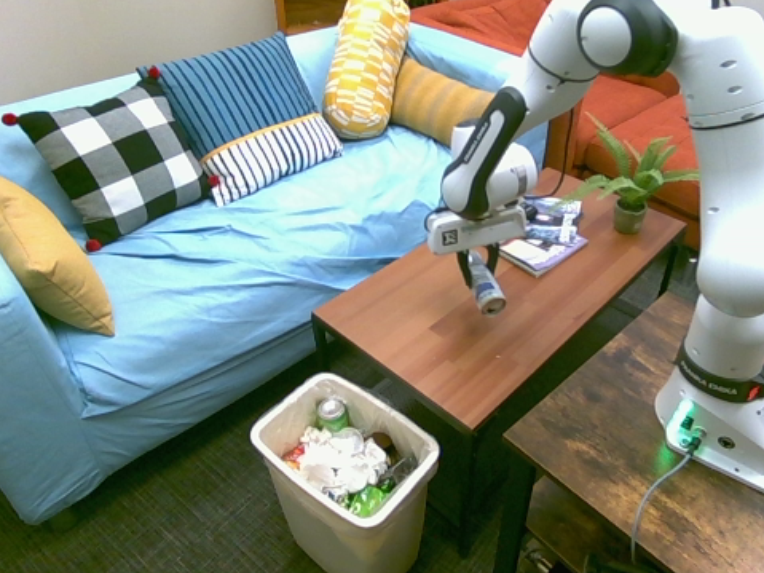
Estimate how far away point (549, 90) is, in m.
0.888
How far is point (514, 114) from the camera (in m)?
0.906
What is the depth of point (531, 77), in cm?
89.3
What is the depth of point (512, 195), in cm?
105.7
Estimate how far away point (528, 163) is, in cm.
106.6
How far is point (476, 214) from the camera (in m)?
1.023
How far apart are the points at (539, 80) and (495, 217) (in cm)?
37.4
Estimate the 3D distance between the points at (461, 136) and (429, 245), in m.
0.220
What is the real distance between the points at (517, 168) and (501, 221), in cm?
18.9
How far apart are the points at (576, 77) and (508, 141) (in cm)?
13.1
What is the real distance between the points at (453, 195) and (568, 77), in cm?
26.4
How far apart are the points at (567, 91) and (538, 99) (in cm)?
4.1
